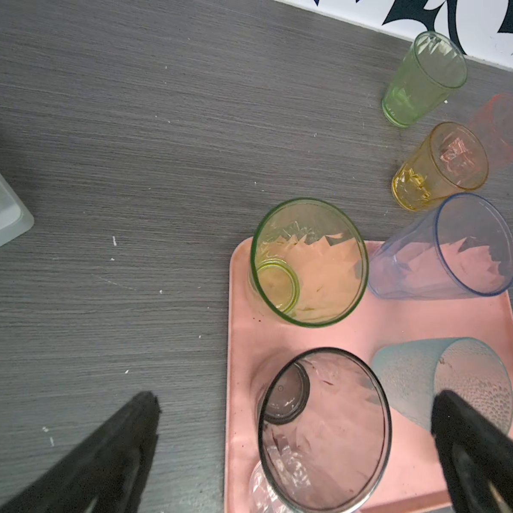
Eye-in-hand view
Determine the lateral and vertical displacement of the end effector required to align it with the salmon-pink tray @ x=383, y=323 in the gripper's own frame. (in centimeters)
right 11.4 centimeters / down 14.9 centimeters
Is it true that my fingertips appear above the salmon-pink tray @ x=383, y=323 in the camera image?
no
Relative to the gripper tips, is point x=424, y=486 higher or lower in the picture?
lower
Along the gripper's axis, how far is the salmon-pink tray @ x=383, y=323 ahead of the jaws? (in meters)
0.210 meters
